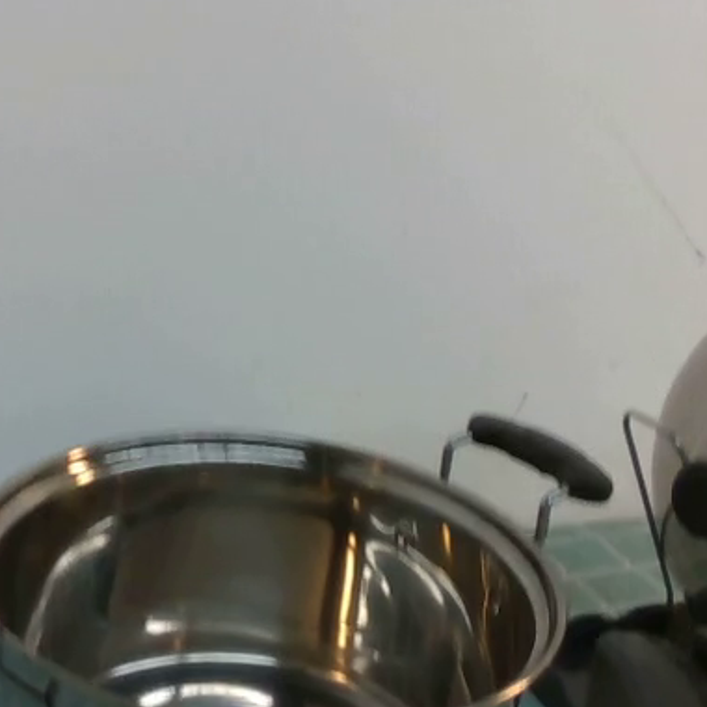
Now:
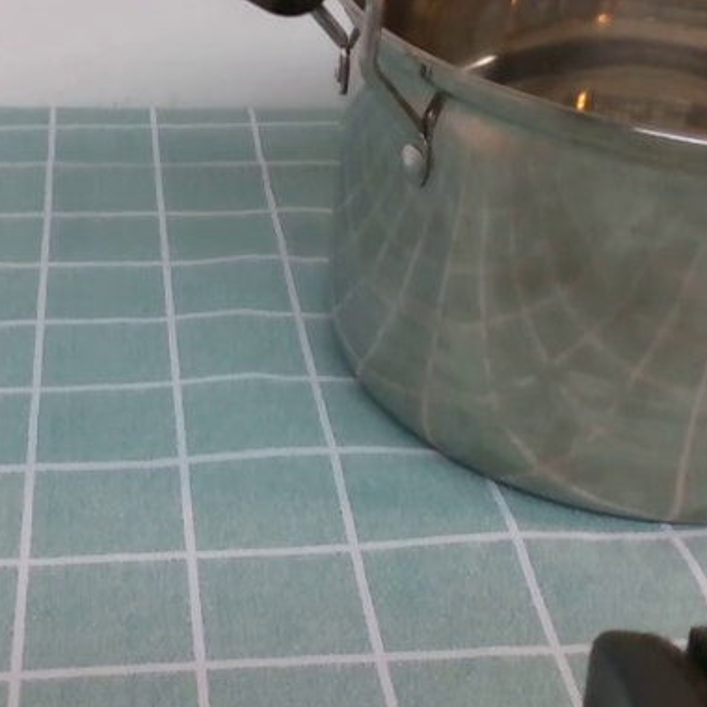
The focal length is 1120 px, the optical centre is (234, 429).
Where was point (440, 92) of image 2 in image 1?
[54, 679]
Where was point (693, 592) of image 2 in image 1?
out of view
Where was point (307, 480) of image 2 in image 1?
out of view
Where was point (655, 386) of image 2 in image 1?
out of view
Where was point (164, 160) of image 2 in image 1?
out of view
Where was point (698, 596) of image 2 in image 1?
out of view
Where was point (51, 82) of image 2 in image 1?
out of view
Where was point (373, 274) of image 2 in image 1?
out of view
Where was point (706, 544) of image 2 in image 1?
out of view
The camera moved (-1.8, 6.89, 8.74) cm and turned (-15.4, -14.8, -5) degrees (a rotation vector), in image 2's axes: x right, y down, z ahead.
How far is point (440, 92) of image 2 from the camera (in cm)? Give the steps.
Same point in image 1: (54, 679)
Lens distortion: small
With the camera's turn undone = (54, 679) rotated by (15.4, 14.8, 5) degrees = (340, 368)
Shift in y = 368 - 92 = 276 px
Pixels from centre = 368 - 429 = -61 px
Depth = (focal length × move down - pixels from centre × move ahead) / shift = (1120 × 6.89 - (-61) × 8.74) / 276 = (7716.8 - (-533.14)) / 276 = 8249.94 / 276 = 29.9 cm
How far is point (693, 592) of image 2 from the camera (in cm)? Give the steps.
Same point in image 1: out of view, so can't triangulate
Estimated depth ≈ 33.8 cm
